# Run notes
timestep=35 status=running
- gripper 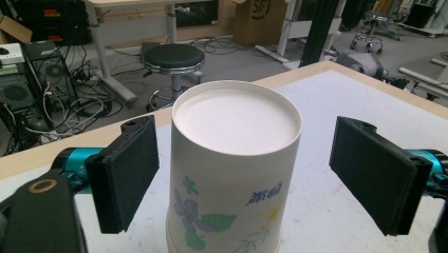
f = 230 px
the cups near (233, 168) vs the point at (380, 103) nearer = cups near (233, 168)
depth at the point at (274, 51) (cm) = 244
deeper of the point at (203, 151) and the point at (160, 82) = point at (160, 82)
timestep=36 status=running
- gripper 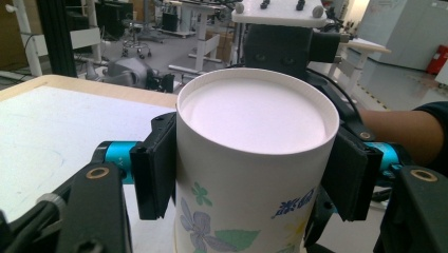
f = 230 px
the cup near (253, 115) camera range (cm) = 7
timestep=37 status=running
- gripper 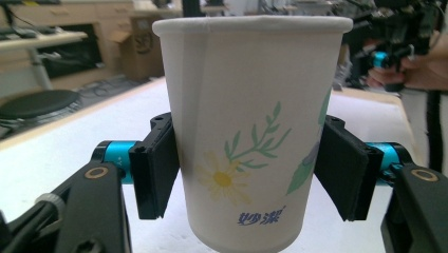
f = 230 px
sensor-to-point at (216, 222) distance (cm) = 8
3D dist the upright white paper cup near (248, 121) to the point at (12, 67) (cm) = 200
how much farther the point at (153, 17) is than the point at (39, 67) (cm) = 86
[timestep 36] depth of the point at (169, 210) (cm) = 26
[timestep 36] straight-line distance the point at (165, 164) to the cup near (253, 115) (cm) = 3
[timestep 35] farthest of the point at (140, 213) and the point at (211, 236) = point at (140, 213)
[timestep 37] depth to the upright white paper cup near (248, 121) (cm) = 6
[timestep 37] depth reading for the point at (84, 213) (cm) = 5
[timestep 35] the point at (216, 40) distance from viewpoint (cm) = 269
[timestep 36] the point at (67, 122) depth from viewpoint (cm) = 38
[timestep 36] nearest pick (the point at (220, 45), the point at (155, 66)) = point at (155, 66)
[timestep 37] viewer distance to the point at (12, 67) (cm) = 147
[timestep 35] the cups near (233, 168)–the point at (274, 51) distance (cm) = 255
